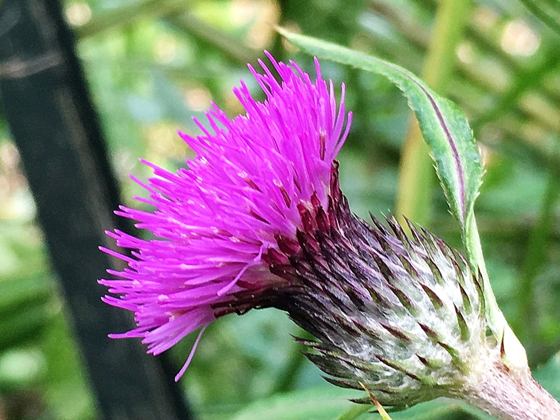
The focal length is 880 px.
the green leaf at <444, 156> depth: 7 centimeters
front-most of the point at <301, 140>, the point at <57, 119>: the point at <301, 140>
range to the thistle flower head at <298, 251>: 8 centimeters
